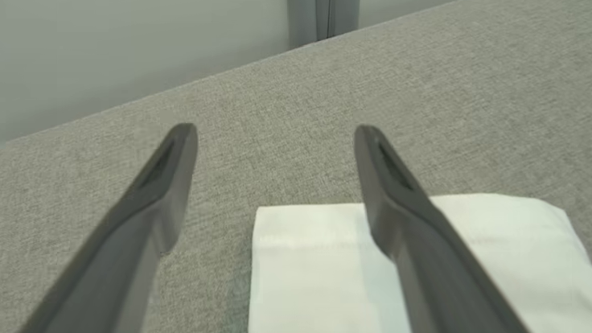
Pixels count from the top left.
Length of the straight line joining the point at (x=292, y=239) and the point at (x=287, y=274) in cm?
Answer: 1.4 cm
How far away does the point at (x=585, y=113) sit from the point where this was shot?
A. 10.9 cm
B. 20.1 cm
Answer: B
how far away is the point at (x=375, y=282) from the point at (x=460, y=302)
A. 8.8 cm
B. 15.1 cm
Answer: A
